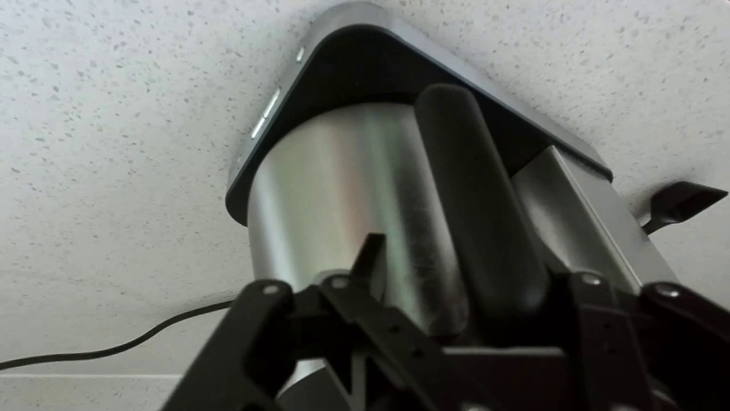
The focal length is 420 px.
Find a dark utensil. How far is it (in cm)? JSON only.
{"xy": [678, 202], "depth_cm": 38.8}
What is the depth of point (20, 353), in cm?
46.6
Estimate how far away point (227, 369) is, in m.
0.09
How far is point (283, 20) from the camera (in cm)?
23.2
